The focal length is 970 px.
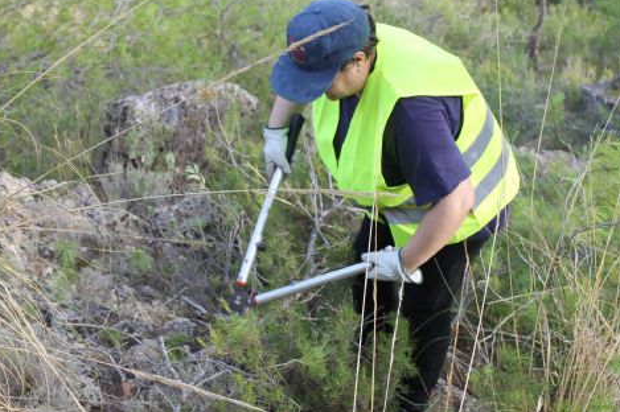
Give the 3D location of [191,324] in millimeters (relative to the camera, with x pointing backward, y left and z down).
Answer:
(-3718, 459, 456)

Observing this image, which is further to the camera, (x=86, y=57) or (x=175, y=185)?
(x=86, y=57)

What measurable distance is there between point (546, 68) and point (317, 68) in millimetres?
6228

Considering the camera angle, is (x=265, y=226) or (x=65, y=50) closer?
(x=265, y=226)

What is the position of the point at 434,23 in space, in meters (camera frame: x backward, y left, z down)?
(-9.23, -1.18, -1.73)

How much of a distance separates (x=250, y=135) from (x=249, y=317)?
231 centimetres

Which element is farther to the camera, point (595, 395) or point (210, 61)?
point (210, 61)

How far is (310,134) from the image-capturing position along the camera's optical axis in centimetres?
454

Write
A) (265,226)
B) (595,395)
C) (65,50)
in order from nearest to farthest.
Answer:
1. (595,395)
2. (265,226)
3. (65,50)

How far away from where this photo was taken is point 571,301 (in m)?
3.21

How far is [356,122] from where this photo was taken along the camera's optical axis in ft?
9.83

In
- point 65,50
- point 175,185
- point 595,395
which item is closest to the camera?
point 595,395

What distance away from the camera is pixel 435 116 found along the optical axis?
2.84 metres

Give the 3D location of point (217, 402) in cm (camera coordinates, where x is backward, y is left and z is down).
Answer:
(-306, 29, 62)

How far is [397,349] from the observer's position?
322 centimetres

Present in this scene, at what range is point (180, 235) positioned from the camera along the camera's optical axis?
13.4 ft

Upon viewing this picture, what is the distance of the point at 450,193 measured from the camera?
2.78 m

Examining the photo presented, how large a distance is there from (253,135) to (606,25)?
4.56m

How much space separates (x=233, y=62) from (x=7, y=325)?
409 centimetres

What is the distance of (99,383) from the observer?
3.28 m

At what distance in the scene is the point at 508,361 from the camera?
3.23 m

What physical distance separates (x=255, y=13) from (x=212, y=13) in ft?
1.01

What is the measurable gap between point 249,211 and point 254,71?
2.41 metres
